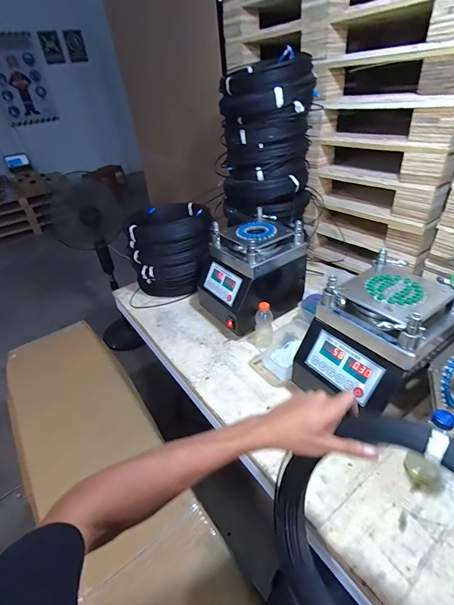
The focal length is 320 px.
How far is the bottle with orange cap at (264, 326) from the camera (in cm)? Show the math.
Endpoints: (265, 302), (261, 351)
Physical size ≈ 14.1 cm
Size in the image = √((265 − 261)² + (351 − 302)²) = 49 px
Depth = focal length × physical size / size in the image = 320 × 14.1 / 49 = 92.1 cm
